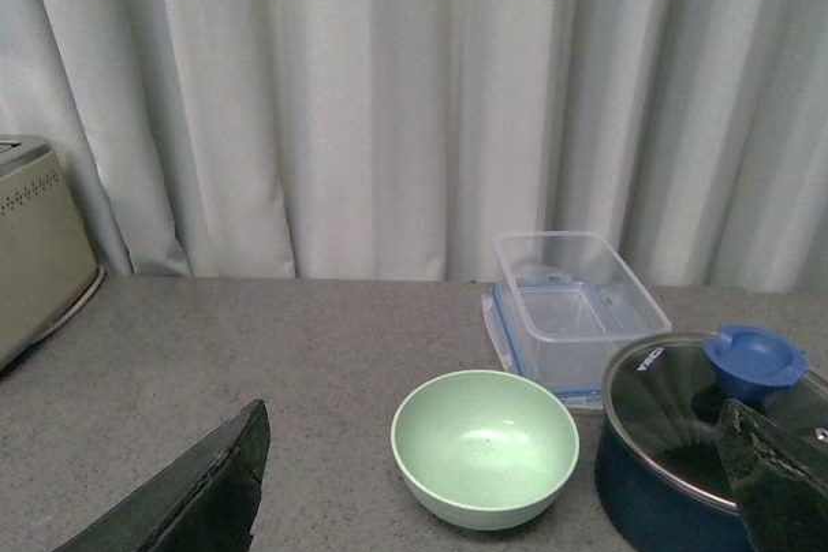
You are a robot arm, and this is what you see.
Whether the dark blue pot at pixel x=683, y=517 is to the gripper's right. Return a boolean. True
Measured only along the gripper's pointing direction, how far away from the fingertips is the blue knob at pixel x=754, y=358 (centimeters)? 20.1 cm.
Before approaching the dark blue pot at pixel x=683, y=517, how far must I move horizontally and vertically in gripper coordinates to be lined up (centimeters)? 13.9 cm right, then 21.0 cm down.
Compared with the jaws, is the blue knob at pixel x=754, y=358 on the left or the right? Right.
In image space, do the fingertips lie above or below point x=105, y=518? Above.
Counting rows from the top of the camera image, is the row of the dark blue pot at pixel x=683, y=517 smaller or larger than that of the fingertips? Larger.
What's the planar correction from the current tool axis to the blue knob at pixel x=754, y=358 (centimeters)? 19.3 cm right, then 13.9 cm down.
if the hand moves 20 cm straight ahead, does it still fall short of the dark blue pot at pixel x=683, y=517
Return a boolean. False
